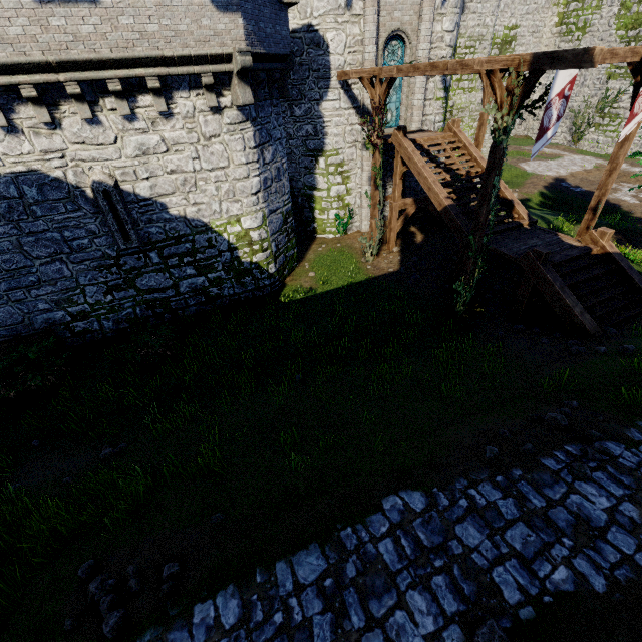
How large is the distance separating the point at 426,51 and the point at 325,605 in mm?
20332

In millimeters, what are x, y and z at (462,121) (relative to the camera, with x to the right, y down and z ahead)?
(9583, -13443, 21672)

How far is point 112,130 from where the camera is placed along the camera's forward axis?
9.53 meters

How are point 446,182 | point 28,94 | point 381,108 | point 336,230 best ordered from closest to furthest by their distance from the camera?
1. point 28,94
2. point 381,108
3. point 446,182
4. point 336,230

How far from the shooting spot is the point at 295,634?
12.3 feet

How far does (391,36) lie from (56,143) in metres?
14.7

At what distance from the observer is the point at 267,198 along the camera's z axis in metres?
12.8

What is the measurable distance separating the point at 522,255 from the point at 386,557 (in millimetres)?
9874

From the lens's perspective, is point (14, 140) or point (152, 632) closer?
point (152, 632)

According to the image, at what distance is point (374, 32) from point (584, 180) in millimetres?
19282

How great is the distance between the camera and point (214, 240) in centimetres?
1245

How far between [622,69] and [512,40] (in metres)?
9.28

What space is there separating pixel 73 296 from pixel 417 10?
19.0 m

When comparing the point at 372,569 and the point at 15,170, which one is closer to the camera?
the point at 372,569

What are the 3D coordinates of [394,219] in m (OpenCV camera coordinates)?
(3.72, -5.13, 16.19)

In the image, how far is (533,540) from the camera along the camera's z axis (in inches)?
157

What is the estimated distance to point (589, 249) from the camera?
10.9 m

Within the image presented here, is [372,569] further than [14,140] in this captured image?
No

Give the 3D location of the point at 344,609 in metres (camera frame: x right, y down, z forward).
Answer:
(0.28, 3.43, 3.81)

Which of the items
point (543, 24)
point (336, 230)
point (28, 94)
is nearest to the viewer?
point (28, 94)

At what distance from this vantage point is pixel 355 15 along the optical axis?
1378cm

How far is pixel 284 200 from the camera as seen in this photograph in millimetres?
14141

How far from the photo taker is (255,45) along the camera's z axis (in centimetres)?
980
